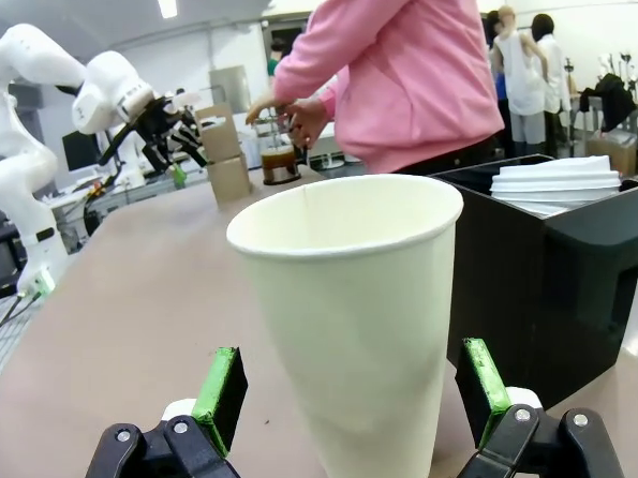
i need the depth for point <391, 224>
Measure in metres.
0.168 metres
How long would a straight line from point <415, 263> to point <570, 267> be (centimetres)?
11.6 centimetres
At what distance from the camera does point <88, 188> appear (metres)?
2.447 metres
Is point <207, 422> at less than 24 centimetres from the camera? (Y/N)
Y
